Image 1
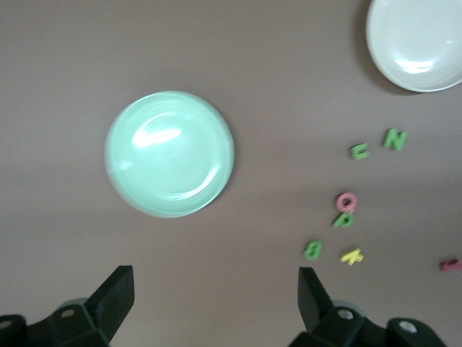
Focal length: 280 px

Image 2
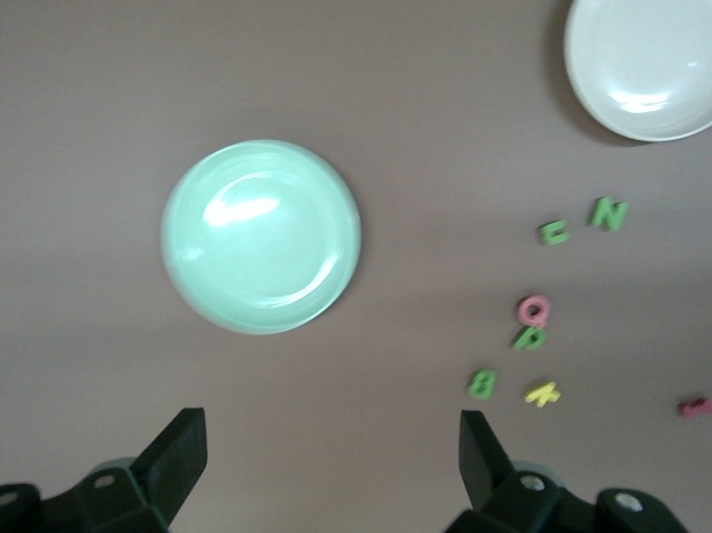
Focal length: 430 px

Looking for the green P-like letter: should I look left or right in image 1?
right

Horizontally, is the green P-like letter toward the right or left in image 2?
right

